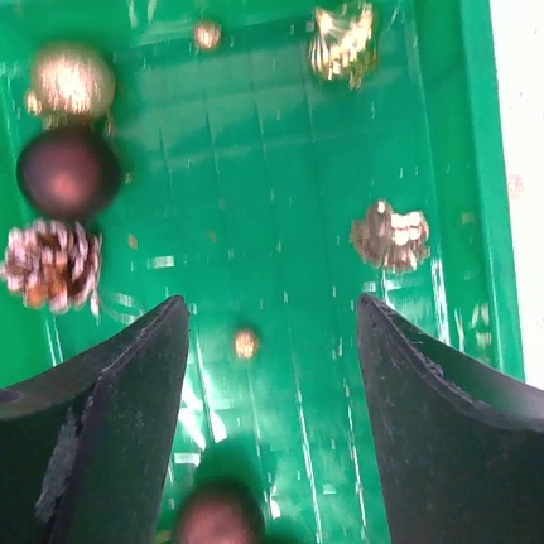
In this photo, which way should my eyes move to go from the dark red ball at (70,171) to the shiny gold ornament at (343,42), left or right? right
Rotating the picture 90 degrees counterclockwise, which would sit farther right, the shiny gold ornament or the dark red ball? the dark red ball
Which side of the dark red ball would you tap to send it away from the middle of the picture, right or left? right
